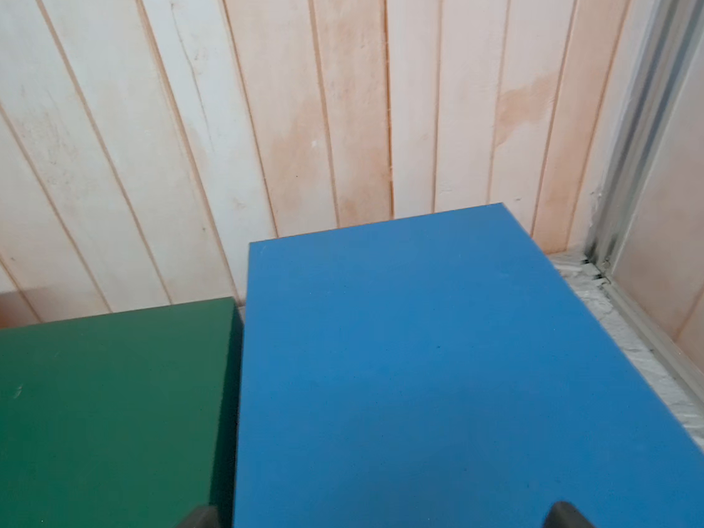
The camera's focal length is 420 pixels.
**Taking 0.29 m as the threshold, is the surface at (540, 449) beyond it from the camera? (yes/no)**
no

